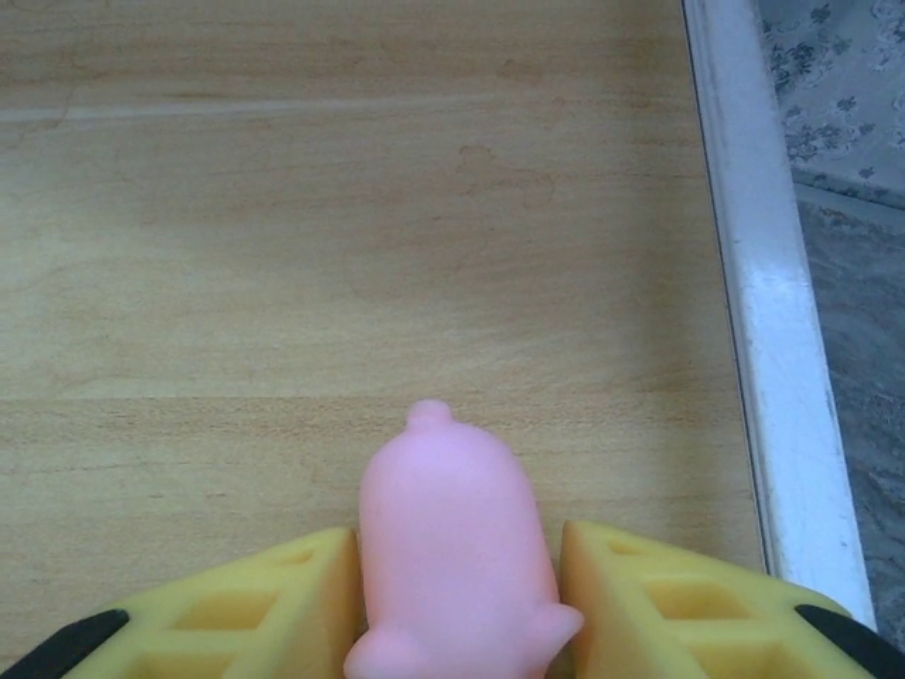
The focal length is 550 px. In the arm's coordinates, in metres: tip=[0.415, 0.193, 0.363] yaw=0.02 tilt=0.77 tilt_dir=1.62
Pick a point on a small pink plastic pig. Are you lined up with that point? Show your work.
Small pink plastic pig: at (463, 604)
Spot straight below the gripper: (460, 549)
Gap right in the picture ≈ 0.001 m
Gap up in the picture ≈ -0.007 m
Picture right, in the arm's axes = (cos(yaw), sin(yaw)) = (cos(0.02), sin(0.02)) = (1.000, 0.020)
Picture up, in the arm's axes = (-sin(yaw), cos(yaw)) = (-0.020, 1.000)
Move = gap right × picture right + gap up × picture up = 0.001 × (1.000, 0.020) + (-0.007) × (-0.020, 1.000) = (0.001, -0.007) m
Target = tip + move = (0.415, 0.193) + (0.001, -0.007) = (0.416, 0.186) m
Length of the move = √(0.001² + (-0.007)²) = 0.007 m
Lined up (within 0.02 m)? 0.007 < 0.02, so yes
